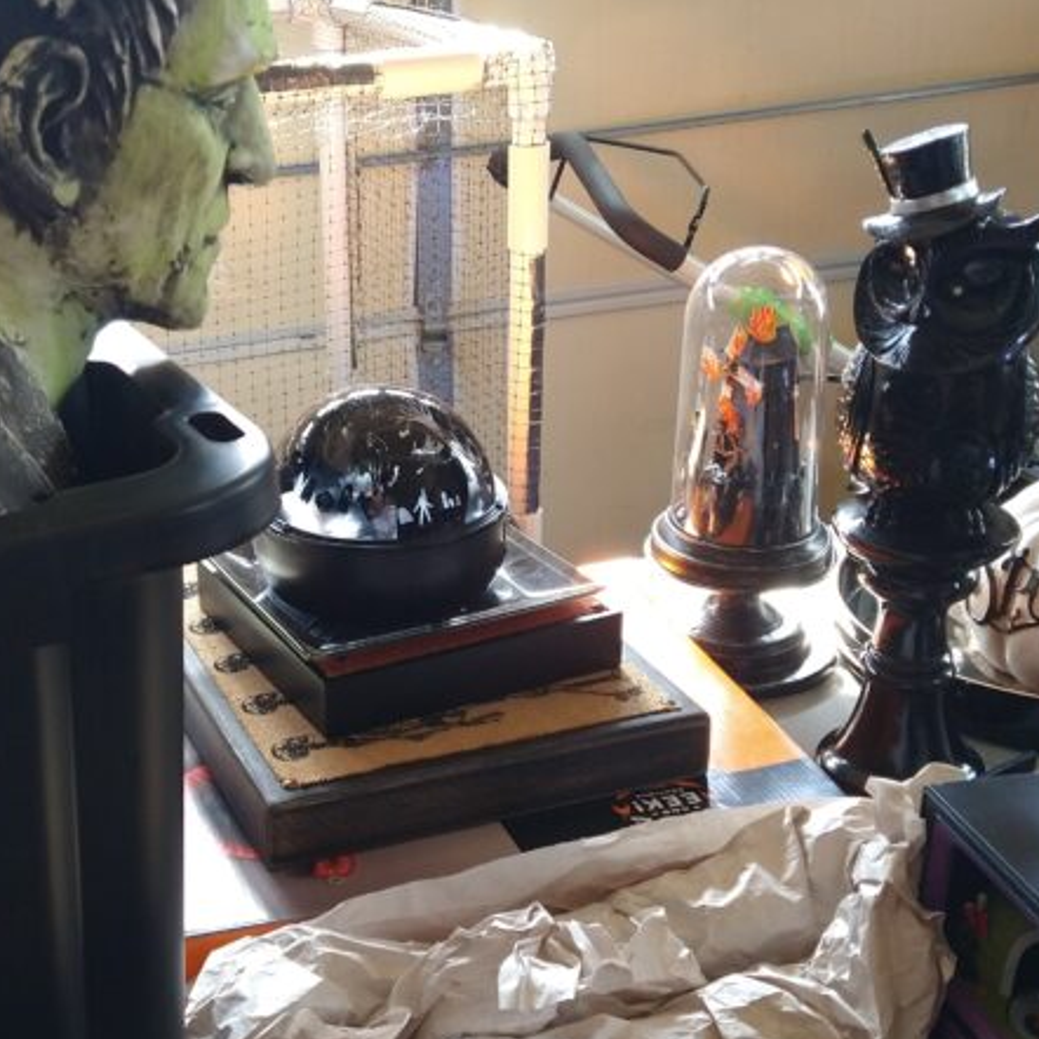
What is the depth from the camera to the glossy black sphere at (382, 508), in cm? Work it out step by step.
Opposite edges: (255, 539), (507, 539)
Real size parallel to the image plane ~ 13.4 cm
Size in the image = 507 - 255 = 252 px
Focal length ~ 1680 px
Distance from the camera = focal length * real size / size in the image = 1680 * 13.4 / 252 = 89.3 cm
